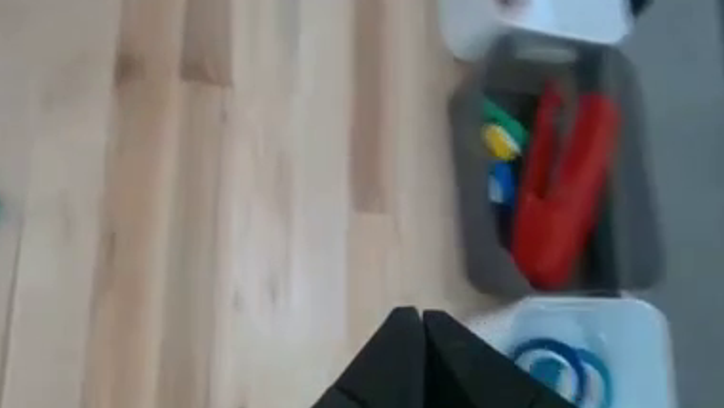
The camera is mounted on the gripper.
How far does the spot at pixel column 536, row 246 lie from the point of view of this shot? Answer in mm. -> 461
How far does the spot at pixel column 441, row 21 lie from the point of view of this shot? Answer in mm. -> 530
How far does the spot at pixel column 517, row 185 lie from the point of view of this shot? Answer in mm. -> 502
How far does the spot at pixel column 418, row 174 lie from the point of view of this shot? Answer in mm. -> 495
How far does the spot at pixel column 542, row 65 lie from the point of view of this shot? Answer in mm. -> 510
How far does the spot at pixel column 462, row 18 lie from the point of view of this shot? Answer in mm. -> 498
